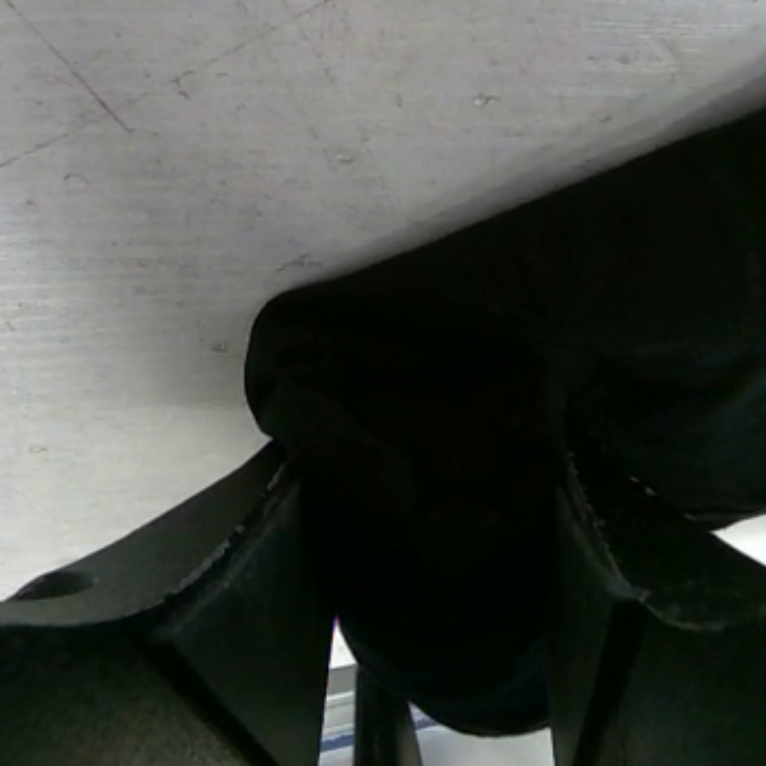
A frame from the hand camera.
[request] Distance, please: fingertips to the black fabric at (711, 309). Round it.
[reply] ~0.05m
